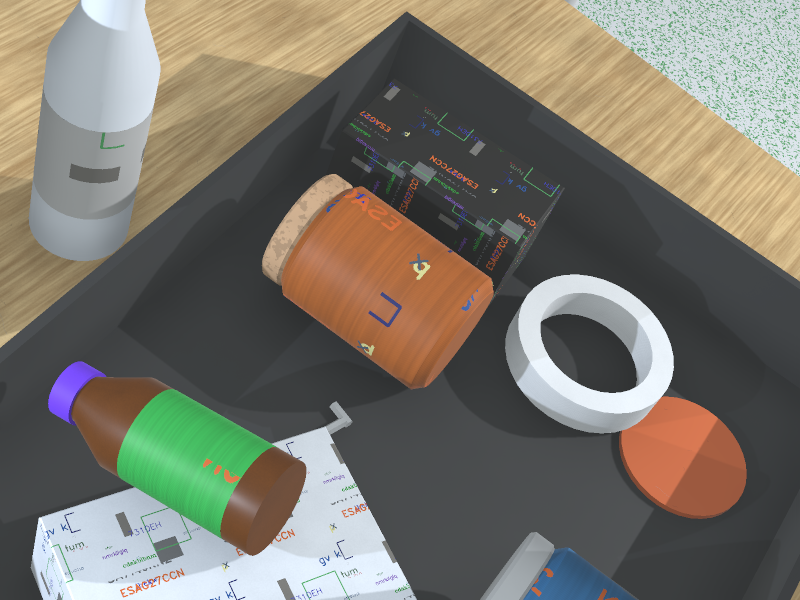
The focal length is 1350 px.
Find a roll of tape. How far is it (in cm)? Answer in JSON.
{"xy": [565, 391], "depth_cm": 81.9}
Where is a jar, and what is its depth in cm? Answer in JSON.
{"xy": [376, 279], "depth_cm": 77.0}
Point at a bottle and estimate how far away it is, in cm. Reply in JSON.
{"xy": [182, 454], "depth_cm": 64.0}
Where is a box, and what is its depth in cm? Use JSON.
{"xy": [446, 180], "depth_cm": 82.8}
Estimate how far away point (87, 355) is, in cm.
77.1
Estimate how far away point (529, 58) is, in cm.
104.3
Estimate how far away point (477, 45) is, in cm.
103.4
